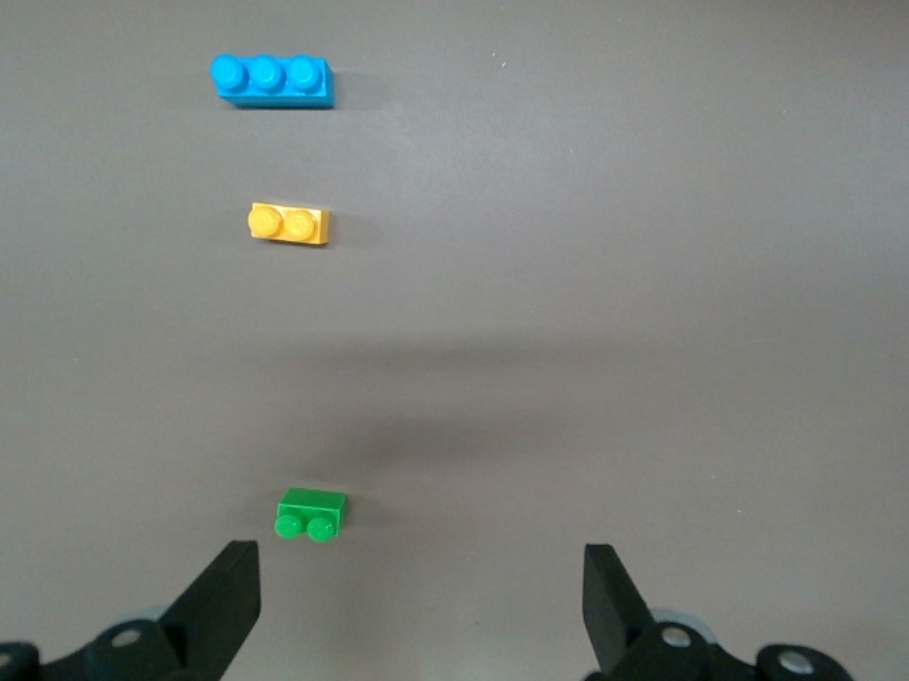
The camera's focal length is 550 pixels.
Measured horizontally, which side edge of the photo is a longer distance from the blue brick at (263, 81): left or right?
Right
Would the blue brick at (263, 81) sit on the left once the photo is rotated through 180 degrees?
No
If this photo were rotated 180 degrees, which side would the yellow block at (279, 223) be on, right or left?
Right
